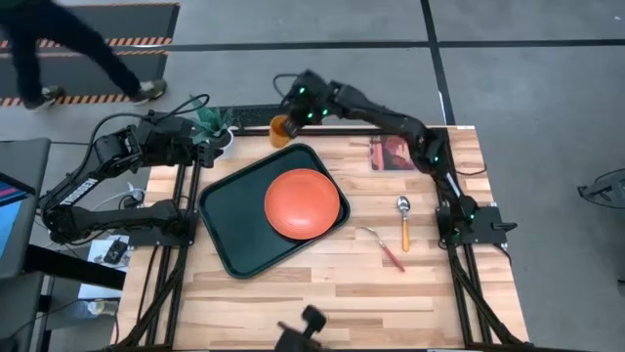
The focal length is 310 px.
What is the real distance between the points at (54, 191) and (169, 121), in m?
0.280
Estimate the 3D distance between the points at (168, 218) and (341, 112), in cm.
56.9
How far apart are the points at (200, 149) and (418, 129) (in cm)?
50.8
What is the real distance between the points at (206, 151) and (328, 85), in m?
0.344
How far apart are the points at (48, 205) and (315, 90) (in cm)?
63.7
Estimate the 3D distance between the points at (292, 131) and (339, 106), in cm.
16.8
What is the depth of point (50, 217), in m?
0.649
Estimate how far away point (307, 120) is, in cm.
89.9
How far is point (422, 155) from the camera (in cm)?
75.0
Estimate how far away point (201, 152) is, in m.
0.705
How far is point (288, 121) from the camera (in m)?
0.859
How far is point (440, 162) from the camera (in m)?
0.793
